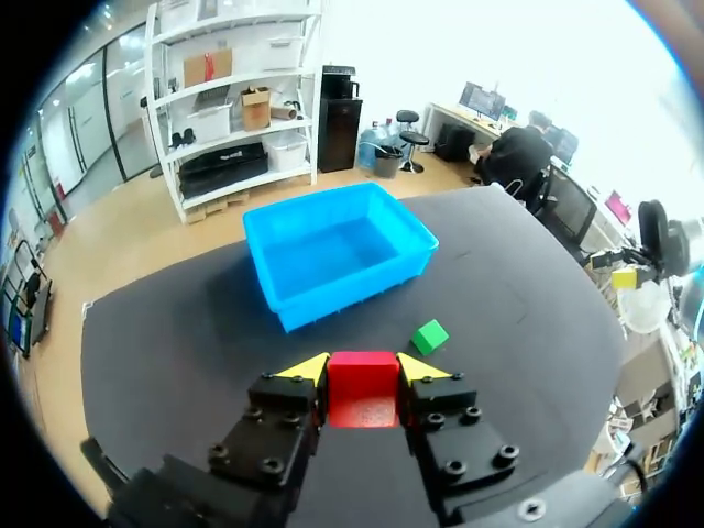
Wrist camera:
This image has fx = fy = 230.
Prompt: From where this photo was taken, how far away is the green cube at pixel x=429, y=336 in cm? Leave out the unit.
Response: 25.5

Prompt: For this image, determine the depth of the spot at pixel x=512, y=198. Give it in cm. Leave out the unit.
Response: 61.6

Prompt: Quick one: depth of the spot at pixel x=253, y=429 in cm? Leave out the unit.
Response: 5.4

